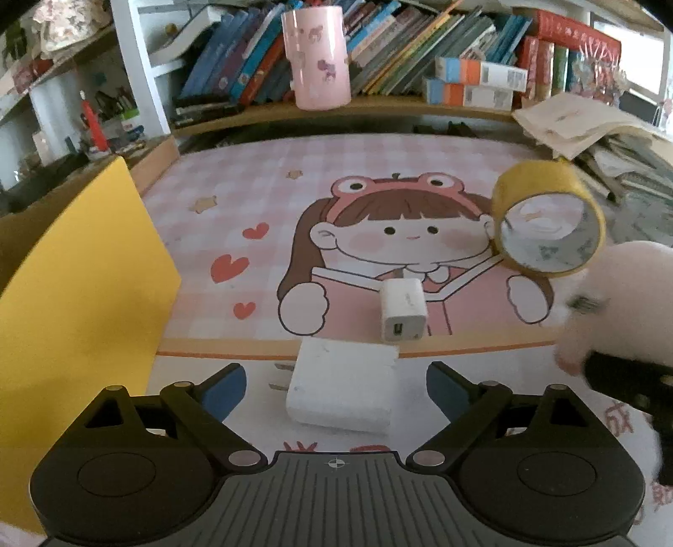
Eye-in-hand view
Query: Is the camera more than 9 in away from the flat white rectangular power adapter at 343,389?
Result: no
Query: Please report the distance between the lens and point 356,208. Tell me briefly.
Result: 11.2 in or so.
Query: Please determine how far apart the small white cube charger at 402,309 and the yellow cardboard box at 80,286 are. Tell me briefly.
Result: Just about 6.9 in.
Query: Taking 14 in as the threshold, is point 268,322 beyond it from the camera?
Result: no
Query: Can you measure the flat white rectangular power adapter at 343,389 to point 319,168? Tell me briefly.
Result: ~11.1 in
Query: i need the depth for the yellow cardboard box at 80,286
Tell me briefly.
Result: Around 4.8 in.
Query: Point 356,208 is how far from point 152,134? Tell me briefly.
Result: I'd say 16.4 in.
